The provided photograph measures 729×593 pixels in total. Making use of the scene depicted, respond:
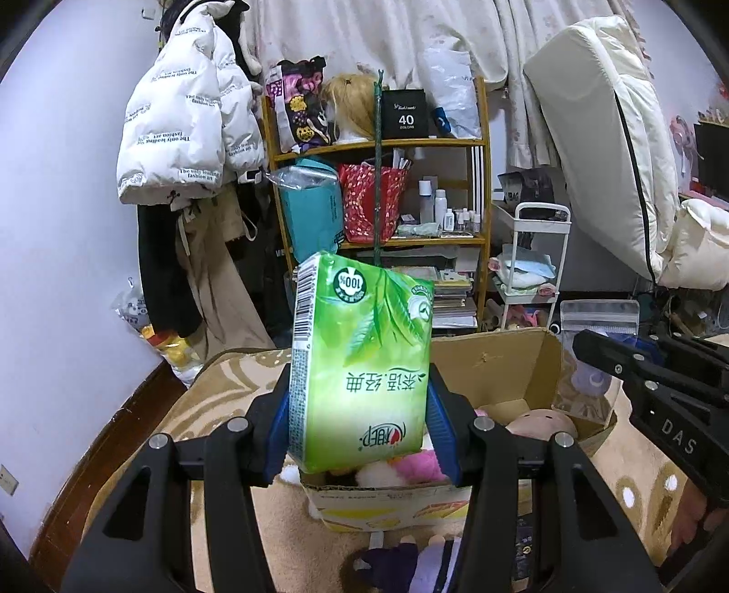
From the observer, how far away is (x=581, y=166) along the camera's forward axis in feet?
2.029

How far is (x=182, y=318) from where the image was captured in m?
0.803

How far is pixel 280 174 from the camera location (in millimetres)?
767

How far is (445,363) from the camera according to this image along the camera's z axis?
0.888ft

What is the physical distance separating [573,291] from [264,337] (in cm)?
145.4

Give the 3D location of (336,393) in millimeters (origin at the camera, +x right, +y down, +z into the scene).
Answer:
(-8, 30, 85)

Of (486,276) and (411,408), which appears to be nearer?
(411,408)

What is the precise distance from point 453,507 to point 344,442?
155mm

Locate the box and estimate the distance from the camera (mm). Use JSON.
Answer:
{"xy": [497, 365], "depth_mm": 274}

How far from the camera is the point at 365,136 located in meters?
0.789

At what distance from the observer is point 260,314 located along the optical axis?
106.2cm

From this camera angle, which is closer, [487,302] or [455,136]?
[455,136]

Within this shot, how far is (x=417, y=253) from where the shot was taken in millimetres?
962

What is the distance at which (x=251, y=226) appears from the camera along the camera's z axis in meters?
0.956

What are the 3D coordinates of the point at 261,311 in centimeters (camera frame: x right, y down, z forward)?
(-39.3, 5.4, 106.6)

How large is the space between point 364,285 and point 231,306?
95.3cm

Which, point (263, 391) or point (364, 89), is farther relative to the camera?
point (364, 89)

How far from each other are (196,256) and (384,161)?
670mm
